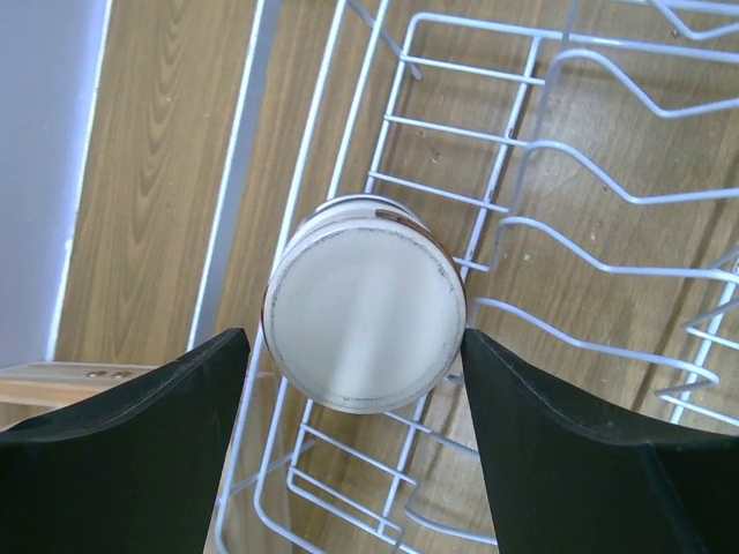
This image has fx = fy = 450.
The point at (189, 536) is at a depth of 0.105 m.
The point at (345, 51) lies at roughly 0.261 m from the camera.
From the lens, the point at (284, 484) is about 0.299 m away.
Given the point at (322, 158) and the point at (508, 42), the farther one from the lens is the point at (322, 158).
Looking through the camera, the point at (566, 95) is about 0.223 m away.
